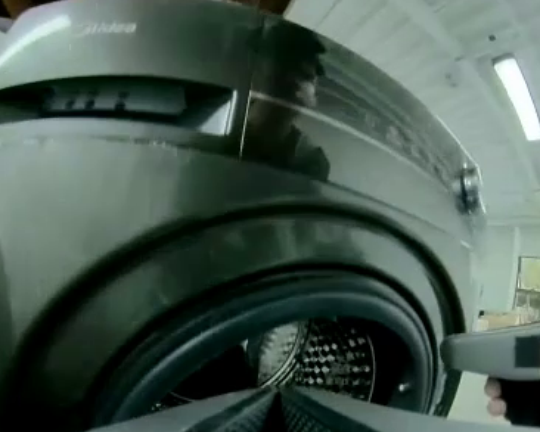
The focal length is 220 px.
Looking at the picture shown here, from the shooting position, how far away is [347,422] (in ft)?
0.169

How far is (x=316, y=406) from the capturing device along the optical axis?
0.068m

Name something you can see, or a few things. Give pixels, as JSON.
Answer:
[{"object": "white ceiling", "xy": [421, 30]}]

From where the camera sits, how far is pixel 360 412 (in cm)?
5.7

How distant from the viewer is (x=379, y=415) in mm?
53
